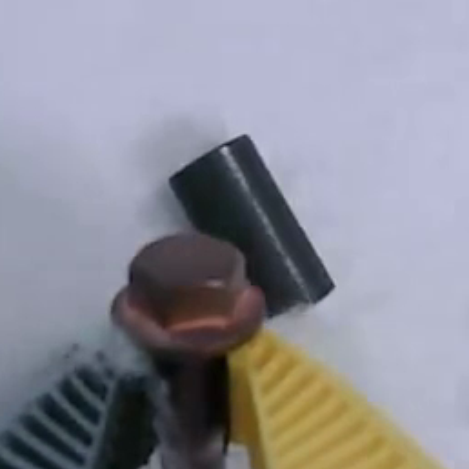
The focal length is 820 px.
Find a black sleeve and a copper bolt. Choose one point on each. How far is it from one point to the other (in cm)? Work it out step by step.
Black sleeve: at (253, 222), depth: about 15.2 cm
Copper bolt: at (188, 289), depth: about 11.2 cm
Difference in the image plane: about 1.3 cm
Depth difference = 15.2 - 11.2 = 4.0 cm
Distance = sqrt(difference in the image plane^2 + depth difference^2) = sqrt(1.3^2 + 4.0^2) = 4.2 cm
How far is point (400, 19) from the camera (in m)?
0.179
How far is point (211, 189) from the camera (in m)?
0.154
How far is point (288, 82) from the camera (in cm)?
17.5
